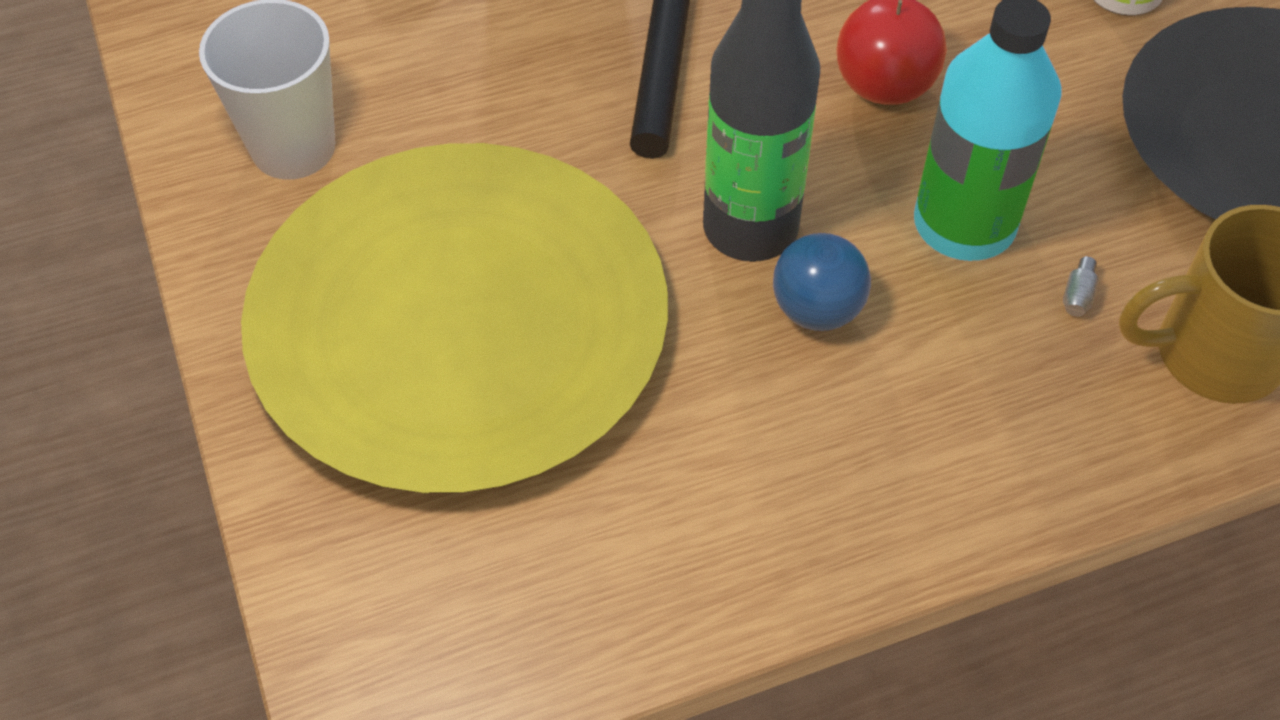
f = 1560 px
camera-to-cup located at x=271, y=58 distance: 0.97 m
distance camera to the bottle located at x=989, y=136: 0.86 m
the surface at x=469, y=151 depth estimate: 0.97 m
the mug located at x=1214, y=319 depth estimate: 0.85 m
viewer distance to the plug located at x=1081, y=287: 0.92 m
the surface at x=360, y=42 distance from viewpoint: 1.05 m
